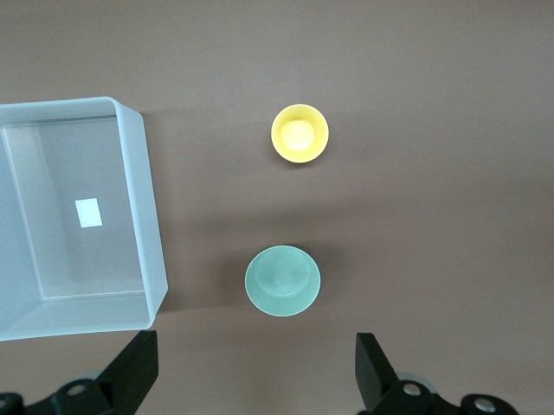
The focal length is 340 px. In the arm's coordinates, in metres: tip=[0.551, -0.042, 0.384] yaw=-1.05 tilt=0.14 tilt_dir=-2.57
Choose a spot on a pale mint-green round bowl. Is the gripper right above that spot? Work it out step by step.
Pale mint-green round bowl: pixel (283, 277)
Spot straight below the gripper: (271, 195)
Gap right in the picture ≈ 0.016 m
Gap up in the picture ≈ -0.144 m
Picture right, in the arm's axes = (cos(yaw), sin(yaw)) = (cos(-1.05), sin(-1.05)) = (0.498, -0.867)
Picture up, in the arm's axes = (-sin(yaw), cos(yaw)) = (0.867, 0.498)
Move = gap right × picture right + gap up × picture up = 0.016 × (0.498, -0.867) + (-0.144) × (0.867, 0.498) = (-0.117, -0.086) m
Target = tip + move = (0.551, -0.042) + (-0.117, -0.086) = (0.434, -0.128) m
Distance to move = √((-0.117)² + (-0.086)²) = 0.145 m
Lined up (within 0.02 m)? 0.145 ≥ 0.02, so no
